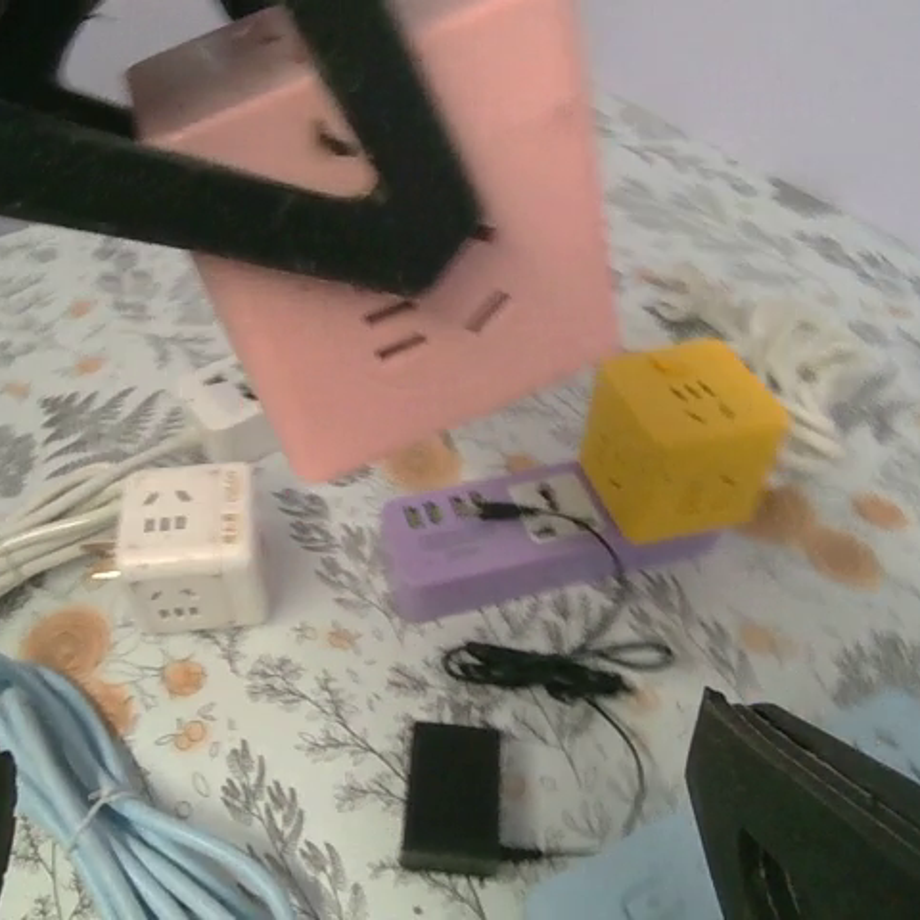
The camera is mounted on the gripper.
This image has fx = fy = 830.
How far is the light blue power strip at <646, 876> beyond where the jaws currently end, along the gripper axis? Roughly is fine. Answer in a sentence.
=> In the pointing direction, the distance still to close between the jaws and the light blue power strip at <646, 876> is 0.12 m.
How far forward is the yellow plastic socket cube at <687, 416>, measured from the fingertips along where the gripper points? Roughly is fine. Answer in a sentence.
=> In the gripper's forward direction, the gap from the tips to the yellow plastic socket cube at <687, 416> measures 0.23 m.
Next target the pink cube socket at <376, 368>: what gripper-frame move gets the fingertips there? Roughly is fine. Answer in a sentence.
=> Measured from the fingertips in the gripper frame, the pink cube socket at <376, 368> lies 0.00 m to the right, 0.03 m up and 0.05 m forward.
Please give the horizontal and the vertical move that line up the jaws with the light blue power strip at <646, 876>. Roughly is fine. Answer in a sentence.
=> The alignment correction needed for the light blue power strip at <646, 876> in the tool frame is 0.09 m to the right and 0.17 m down.
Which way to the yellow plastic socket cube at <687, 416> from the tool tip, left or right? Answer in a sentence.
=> Compared with the jaws, the yellow plastic socket cube at <687, 416> is off to the right.
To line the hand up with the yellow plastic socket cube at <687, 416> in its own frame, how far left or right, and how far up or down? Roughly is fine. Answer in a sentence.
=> To center the yellow plastic socket cube at <687, 416> on the tool axis, the gripper moves 0.12 m to the right and 0.05 m down.
